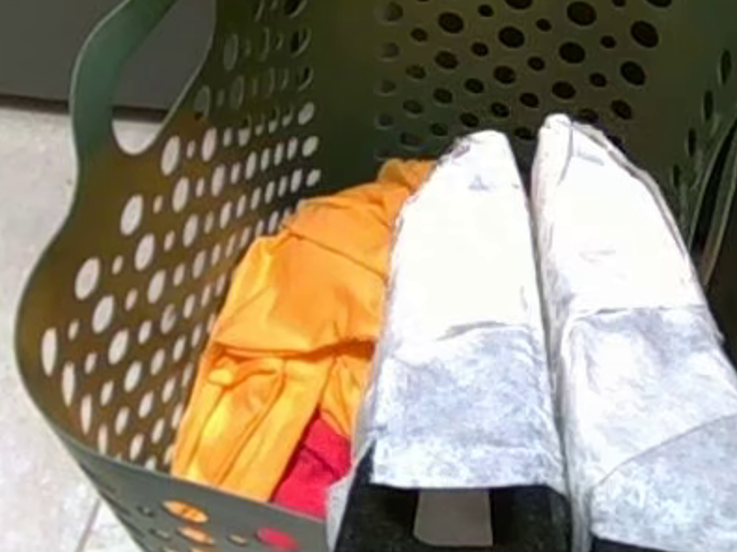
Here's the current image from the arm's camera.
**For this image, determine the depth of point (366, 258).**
about 683 mm

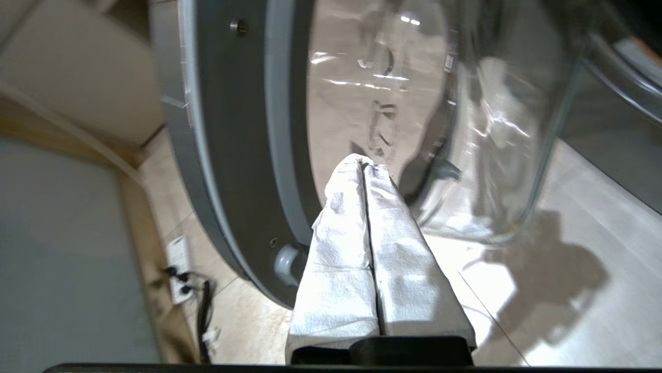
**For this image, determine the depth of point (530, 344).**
about 715 mm

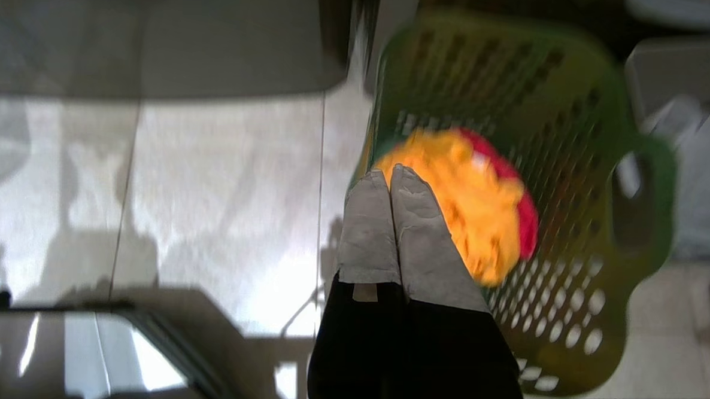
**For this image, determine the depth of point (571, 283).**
about 446 mm

